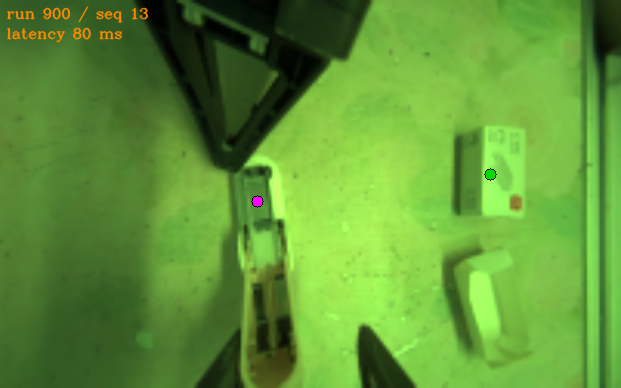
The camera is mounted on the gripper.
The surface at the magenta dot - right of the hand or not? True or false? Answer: false
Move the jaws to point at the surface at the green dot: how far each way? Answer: right: 120 mm / up: 45 mm
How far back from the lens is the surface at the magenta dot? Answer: roughly 122 mm
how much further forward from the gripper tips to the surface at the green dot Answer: roughly 69 mm
